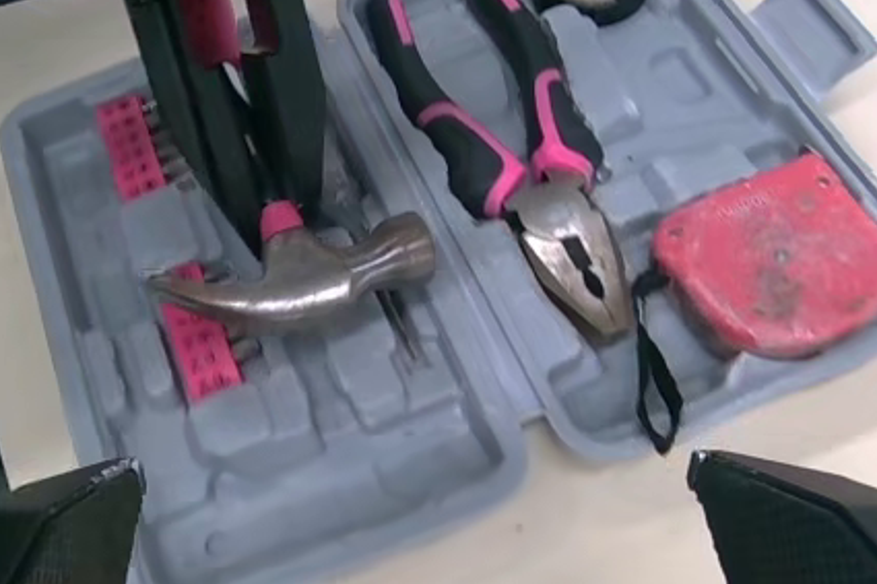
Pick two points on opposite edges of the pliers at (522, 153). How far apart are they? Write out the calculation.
Actual size ≈ 4.8 cm
Edges: (449, 186), (585, 126)
Size in pixels = √((585 − 449)² + (186 − 126)²) = 149 px
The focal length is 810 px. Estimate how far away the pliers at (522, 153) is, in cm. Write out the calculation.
Distance from the camera = focal length × actual size ÷ size in pixels = 810 × 4.8 ÷ 149 = 26.1 cm
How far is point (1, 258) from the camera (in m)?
0.293
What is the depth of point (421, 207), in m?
0.260
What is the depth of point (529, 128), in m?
0.268
